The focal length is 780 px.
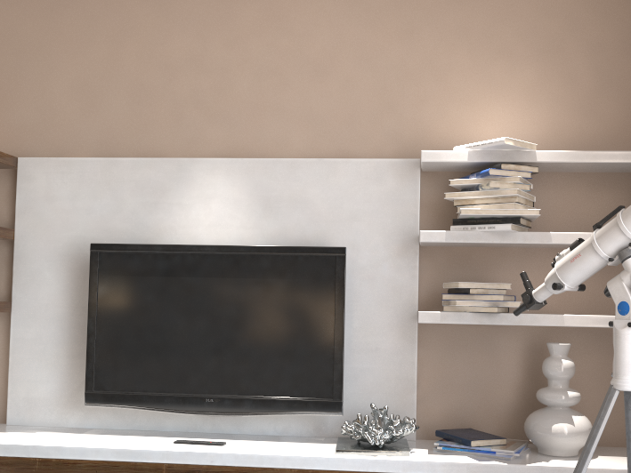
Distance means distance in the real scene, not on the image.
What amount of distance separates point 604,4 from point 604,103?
1.41 ft

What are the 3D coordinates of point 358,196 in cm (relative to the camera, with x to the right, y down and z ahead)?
(19, -17, 338)

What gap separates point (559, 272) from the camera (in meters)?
2.36

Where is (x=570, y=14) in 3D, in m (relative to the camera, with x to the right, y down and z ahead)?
(1.10, -0.96, 3.36)

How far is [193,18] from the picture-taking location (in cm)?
361

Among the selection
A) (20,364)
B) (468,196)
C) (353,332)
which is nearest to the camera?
(468,196)

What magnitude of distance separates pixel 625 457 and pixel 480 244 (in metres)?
1.01

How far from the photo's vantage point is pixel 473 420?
3.27 metres

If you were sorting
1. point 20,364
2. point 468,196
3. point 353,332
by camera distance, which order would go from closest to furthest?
point 468,196 < point 353,332 < point 20,364

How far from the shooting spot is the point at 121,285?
11.0 ft

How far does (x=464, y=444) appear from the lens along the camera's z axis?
9.81ft

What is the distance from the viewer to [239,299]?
328 cm

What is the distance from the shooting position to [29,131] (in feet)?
12.1

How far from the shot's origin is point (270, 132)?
11.5 ft

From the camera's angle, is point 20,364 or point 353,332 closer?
point 353,332

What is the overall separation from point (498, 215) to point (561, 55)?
2.73 feet

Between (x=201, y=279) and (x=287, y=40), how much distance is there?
114 centimetres

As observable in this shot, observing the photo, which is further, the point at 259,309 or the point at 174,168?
the point at 174,168

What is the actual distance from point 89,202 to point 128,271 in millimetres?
422

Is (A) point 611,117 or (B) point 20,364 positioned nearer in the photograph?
(A) point 611,117

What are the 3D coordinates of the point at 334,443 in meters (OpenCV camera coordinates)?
(0.08, 0.85, 3.19)

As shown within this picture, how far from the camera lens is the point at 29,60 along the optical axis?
12.2 ft

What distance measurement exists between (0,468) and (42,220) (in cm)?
109
